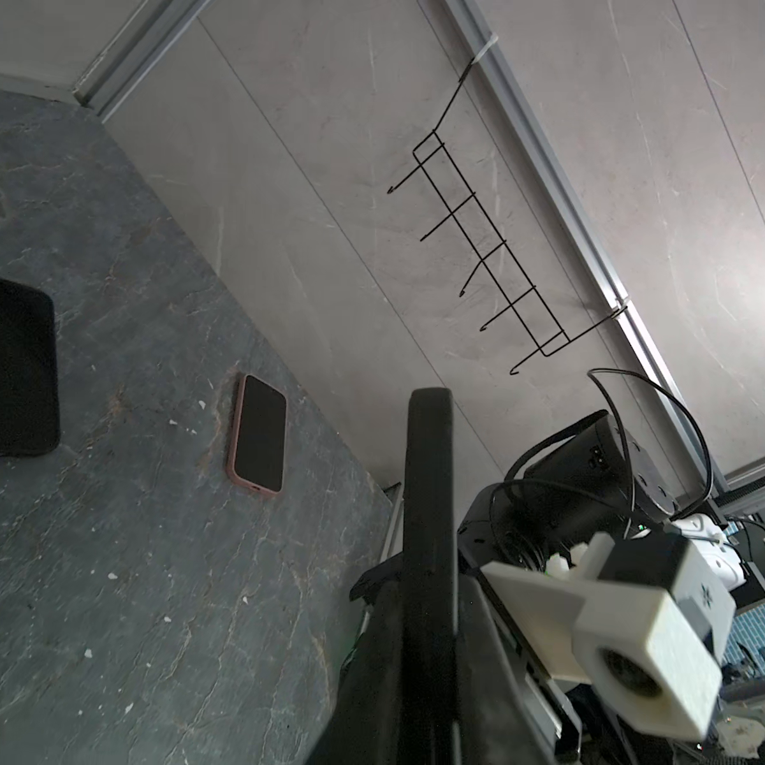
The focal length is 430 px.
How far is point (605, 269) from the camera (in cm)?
61.0
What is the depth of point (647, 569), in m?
0.130
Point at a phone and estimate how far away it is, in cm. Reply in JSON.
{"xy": [259, 423], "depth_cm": 55.4}
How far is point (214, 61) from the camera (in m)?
0.603
